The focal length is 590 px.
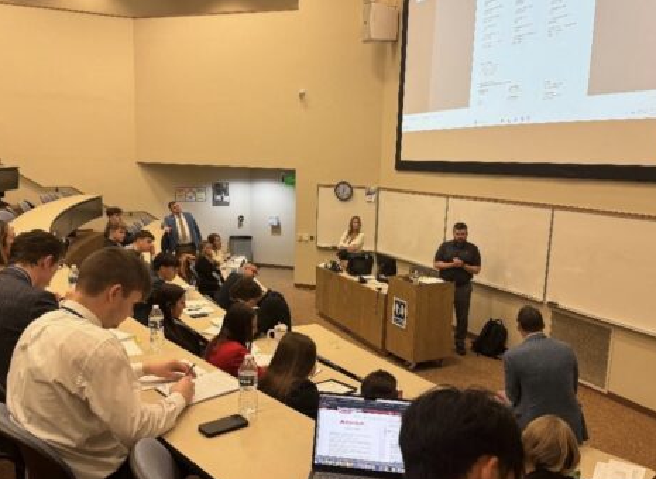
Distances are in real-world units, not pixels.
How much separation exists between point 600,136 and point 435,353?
2.60m

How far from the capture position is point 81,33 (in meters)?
10.3

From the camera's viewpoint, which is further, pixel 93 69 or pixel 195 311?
pixel 93 69

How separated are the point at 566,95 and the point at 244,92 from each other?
5.87 metres

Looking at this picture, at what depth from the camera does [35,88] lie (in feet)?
33.1

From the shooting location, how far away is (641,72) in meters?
4.97

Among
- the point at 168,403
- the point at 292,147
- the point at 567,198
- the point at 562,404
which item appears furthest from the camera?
the point at 292,147

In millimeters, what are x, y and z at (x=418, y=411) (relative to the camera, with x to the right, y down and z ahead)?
(186, 355, 1200)

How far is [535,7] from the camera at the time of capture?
5885 mm

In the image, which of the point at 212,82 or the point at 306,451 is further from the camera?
the point at 212,82

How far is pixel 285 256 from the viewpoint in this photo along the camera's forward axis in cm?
1197

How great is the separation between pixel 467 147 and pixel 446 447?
20.6 ft

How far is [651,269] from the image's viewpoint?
4.99 meters

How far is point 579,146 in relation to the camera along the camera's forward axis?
18.3 feet

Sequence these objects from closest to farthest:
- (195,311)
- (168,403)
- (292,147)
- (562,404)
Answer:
(168,403) → (562,404) → (195,311) → (292,147)

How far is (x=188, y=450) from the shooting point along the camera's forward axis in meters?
2.09

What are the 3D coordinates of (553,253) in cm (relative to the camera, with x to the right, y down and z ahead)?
(227, 14, 594)

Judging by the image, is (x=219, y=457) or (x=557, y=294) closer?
(x=219, y=457)

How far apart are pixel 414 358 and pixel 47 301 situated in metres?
4.06

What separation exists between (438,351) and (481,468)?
200 inches

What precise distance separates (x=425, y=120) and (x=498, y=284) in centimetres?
246

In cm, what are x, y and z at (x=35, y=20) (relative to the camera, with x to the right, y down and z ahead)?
(-490, -366, 1000)

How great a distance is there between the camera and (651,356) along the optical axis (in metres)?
5.03
